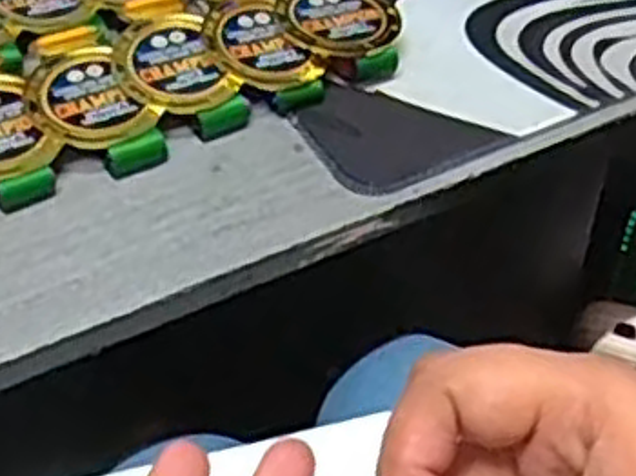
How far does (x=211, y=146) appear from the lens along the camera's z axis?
1.736 feet

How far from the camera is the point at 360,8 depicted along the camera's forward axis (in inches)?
22.45

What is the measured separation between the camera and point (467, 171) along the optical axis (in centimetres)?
51.5

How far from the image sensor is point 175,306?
47.3 cm

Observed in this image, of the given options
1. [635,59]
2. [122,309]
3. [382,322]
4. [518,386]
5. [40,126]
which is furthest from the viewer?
[382,322]

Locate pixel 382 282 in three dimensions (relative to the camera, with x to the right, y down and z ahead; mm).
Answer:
(46, 31, 775)

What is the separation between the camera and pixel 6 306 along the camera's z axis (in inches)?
18.31

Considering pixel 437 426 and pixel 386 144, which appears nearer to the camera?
pixel 437 426

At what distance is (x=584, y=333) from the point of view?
754 millimetres

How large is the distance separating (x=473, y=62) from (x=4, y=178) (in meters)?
0.243

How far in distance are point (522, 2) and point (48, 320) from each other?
316mm

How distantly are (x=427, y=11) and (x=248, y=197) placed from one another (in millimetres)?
170

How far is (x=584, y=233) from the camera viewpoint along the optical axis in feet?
2.523

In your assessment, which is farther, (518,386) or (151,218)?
(151,218)

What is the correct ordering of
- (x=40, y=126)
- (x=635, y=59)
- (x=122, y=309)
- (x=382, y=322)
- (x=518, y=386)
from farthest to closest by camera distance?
(x=382, y=322), (x=635, y=59), (x=40, y=126), (x=122, y=309), (x=518, y=386)

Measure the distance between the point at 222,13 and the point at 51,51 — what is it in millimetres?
88

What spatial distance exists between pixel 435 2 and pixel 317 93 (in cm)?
11.0

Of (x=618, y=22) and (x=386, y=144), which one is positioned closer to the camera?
(x=386, y=144)

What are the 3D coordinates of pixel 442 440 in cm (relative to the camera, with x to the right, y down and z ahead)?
(2.8, 4.6, 24.8)

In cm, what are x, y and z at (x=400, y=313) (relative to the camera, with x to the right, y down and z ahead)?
(5.9, 5.3, 77.8)

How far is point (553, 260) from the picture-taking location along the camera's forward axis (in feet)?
2.550

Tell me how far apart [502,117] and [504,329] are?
0.920 ft

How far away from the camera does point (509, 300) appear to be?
785 millimetres
